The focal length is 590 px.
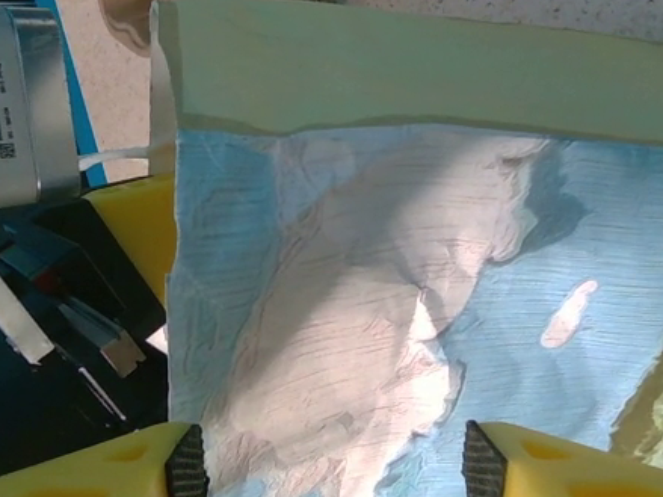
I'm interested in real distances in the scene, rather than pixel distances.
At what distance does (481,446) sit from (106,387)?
8.0 centimetres

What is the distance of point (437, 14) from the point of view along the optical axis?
14.37 inches

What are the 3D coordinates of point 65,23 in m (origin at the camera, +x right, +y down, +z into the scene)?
(-0.331, -0.280, 0.719)

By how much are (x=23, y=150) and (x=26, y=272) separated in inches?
1.65

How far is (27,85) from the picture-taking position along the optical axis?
0.412ft

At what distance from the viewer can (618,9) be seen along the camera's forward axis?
0.964 feet

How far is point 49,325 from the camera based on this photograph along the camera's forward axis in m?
0.139

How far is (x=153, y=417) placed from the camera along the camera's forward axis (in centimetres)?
13.2

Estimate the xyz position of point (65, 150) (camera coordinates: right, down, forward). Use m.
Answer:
(-0.061, -0.023, 0.134)

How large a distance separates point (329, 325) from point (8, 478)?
0.071 metres

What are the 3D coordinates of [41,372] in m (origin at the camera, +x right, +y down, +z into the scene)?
(-0.069, 0.030, 0.140)

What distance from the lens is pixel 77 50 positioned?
0.716 m

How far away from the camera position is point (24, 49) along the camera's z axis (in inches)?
4.88

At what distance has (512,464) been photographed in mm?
75

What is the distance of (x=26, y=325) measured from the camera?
0.451 feet
